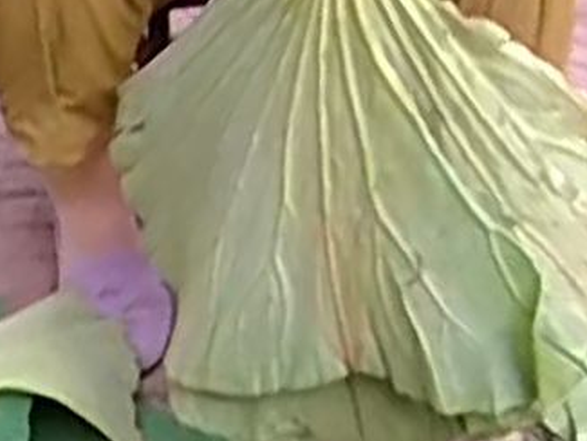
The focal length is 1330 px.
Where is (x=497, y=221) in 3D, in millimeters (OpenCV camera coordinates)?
(110, 0, 724)

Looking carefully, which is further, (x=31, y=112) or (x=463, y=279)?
(x=31, y=112)

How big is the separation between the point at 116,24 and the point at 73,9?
44 mm

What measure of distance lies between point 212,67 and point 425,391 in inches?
10.59

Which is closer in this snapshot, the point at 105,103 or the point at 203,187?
the point at 203,187

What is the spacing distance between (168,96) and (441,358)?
0.31m

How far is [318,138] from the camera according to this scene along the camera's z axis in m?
0.76

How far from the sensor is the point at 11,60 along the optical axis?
983 millimetres

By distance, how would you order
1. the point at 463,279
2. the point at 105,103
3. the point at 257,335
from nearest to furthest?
the point at 463,279 < the point at 257,335 < the point at 105,103

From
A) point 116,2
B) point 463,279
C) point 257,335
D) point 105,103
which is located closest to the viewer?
point 463,279

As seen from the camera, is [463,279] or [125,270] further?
[125,270]

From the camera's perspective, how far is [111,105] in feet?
3.52

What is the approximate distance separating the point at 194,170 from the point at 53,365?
0.24 metres

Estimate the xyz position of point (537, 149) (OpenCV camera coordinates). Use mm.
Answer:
(136, -40, 749)

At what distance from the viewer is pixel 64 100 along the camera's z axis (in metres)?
1.03

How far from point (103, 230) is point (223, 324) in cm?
37.1

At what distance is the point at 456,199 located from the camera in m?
0.72

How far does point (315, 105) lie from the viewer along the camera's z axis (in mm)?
759

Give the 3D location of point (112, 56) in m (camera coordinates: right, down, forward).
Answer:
(-0.138, -0.125, 1.012)

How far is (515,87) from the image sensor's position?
2.451ft

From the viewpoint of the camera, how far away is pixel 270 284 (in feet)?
2.59

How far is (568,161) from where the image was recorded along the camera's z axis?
75.6 cm

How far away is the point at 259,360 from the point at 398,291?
0.11m
